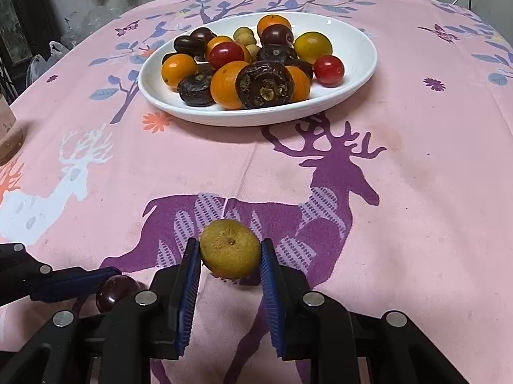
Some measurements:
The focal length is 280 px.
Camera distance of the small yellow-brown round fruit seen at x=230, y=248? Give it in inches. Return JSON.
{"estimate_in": 4.3}

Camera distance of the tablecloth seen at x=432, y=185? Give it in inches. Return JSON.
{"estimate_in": 6.2}

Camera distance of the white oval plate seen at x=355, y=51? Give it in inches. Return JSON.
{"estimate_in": 10.2}

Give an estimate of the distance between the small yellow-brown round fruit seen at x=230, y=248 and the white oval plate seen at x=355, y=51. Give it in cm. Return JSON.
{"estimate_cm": 26.1}

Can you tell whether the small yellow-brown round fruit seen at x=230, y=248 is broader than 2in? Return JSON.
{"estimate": false}

